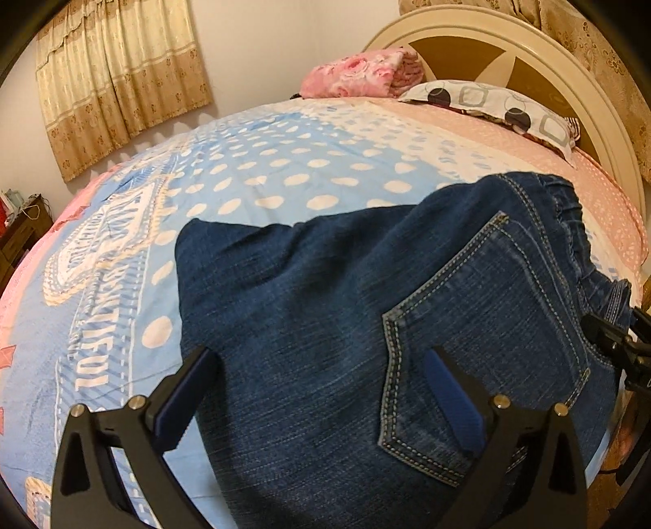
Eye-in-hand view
Question: Given pixel [289, 124] and pixel [190, 466], return the one farther from the camera.
Answer: pixel [289, 124]

Question: How far away from the viewer does pixel [482, 158] sit?
Answer: 30.9 centimetres

Question: Need depth of pixel [374, 354] from the camera.
Answer: 10.8 centimetres

Question: Which lies at the greater depth: pixel [326, 320] or pixel [235, 106]?
Answer: pixel [235, 106]

Question: Depth to pixel [179, 388], please.
Answer: 7.5 centimetres

